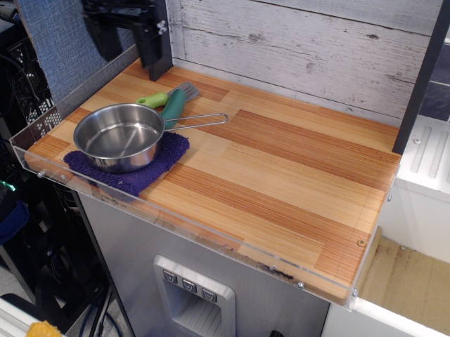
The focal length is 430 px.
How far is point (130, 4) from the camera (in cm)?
39.6
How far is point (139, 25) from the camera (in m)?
0.398
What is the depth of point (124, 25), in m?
0.423
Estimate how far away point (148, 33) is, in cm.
40.9
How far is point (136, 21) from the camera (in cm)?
40.2
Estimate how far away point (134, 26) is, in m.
0.402
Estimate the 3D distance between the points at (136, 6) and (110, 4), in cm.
2.8
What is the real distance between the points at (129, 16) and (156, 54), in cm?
4.4
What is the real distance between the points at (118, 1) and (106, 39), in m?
0.061
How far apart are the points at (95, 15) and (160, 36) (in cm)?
7.2
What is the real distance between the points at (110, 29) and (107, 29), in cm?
0.5
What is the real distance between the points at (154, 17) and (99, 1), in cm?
5.9
